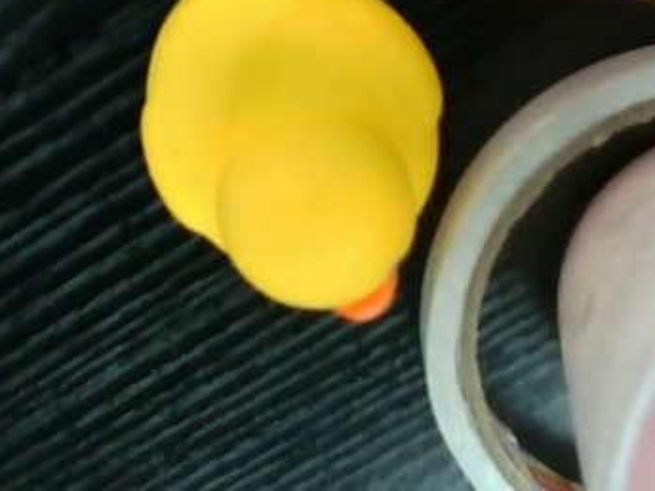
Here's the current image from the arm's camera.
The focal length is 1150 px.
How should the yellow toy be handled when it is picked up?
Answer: It should be grasped gently around its body, without squeezing it hard.
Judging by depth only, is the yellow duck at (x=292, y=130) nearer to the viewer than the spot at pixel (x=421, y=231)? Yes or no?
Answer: Yes.
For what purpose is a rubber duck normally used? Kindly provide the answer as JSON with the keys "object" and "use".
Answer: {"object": "rubber duck", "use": "a toy for play, often in the bath"}
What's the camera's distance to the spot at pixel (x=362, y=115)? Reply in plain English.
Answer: The camera is separated from the spot at pixel (x=362, y=115) by 0.178 meters.
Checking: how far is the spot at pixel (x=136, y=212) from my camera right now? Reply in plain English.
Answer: The distance from the camera to the spot at pixel (x=136, y=212) comes out to 0.211 meters.
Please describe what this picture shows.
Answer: The picture shows a yellow rubber duck with an orange beak, seen from above on a dark, ridged surface, beside a pale ring resembling a roll of tape and a blurry pinkish object at the right edge.
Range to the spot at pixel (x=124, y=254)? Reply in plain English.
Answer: Looking through the camera, the spot at pixel (x=124, y=254) is about 0.212 meters away.
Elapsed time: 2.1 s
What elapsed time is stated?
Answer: 2.1 seconds
